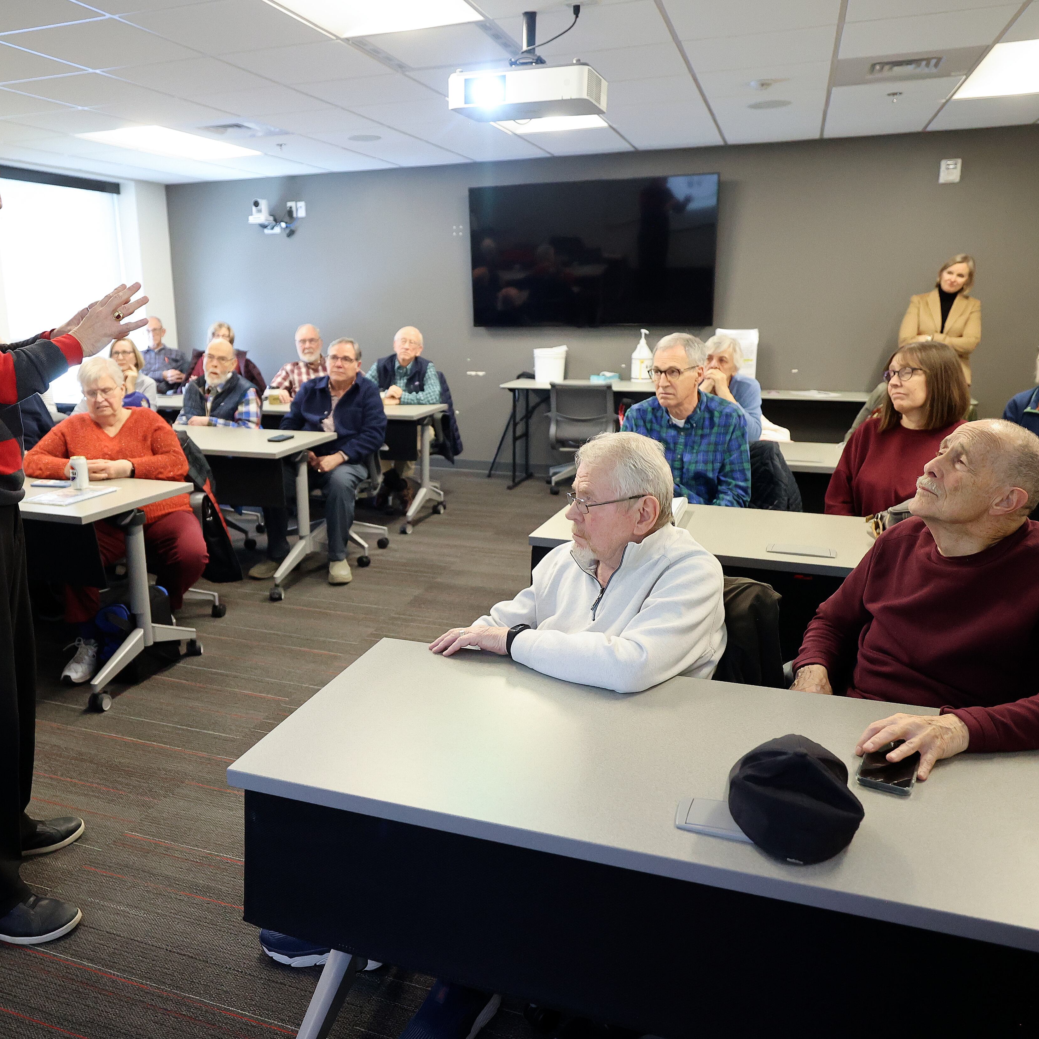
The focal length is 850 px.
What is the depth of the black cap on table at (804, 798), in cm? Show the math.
Endpoints: (728, 807), (862, 807)
Actual size ~ 16.4 cm
Size in pixels = 862 - 728 = 134 px
Distance from the camera = focal length * actual size / size in pixels = 850 * 16.4 / 134 = 104.0 cm
